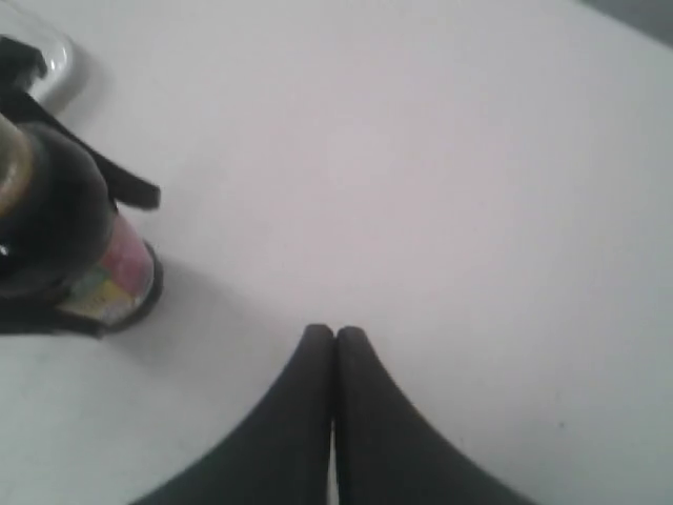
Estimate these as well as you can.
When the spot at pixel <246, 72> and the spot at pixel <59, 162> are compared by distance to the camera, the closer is the spot at pixel <59, 162>.
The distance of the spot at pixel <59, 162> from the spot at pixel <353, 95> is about 25 cm.
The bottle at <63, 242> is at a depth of 17 cm.
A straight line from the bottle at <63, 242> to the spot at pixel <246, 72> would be 24 cm long.
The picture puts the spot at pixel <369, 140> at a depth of 38 cm.
